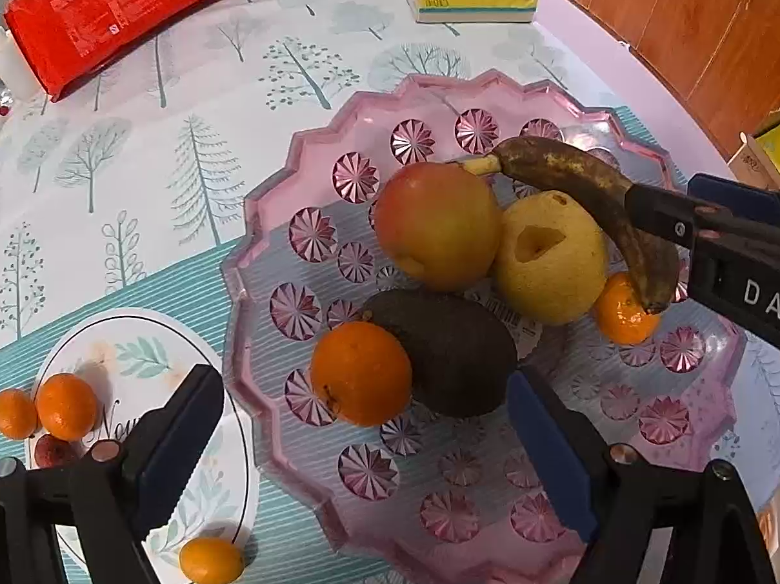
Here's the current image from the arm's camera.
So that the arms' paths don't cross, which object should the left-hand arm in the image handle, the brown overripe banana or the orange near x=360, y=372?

the orange

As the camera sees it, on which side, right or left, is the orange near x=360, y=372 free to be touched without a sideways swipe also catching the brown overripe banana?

left

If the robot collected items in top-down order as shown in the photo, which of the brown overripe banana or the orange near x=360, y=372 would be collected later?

the orange

